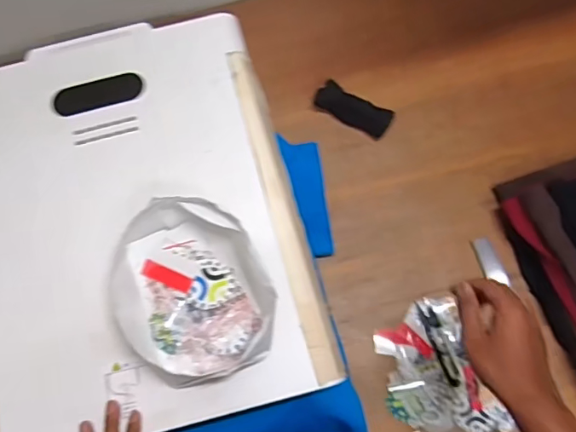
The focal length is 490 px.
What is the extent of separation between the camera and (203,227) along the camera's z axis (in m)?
0.568

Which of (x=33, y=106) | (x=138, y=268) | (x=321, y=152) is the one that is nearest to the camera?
(x=138, y=268)

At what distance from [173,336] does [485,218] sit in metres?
0.500

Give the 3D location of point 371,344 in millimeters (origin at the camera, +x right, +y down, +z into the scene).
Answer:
(116, 181, 705)

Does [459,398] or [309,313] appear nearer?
[309,313]

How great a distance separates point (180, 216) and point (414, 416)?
0.414 meters

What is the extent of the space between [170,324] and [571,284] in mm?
524

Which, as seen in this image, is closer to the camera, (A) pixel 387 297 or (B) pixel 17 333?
(B) pixel 17 333

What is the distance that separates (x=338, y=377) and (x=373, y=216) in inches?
11.19

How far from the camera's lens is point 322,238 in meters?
0.748

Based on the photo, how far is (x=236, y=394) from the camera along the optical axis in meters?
0.529

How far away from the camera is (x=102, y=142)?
612 millimetres

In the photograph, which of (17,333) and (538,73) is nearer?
(17,333)

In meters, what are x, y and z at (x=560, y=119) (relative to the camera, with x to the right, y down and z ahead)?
(0.440, -0.156, 0.858)

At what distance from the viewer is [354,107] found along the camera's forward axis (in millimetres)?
818

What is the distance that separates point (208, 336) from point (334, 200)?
1.068 ft

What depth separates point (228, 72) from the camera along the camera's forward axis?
2.115 ft

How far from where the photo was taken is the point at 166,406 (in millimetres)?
515

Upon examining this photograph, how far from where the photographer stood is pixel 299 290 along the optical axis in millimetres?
561

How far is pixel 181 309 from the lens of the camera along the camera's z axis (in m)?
0.541

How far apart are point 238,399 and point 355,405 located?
0.567 feet

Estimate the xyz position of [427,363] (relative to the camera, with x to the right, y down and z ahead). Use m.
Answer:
(0.192, 0.205, 0.706)

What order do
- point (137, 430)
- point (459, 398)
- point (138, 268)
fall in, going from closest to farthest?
point (137, 430)
point (138, 268)
point (459, 398)
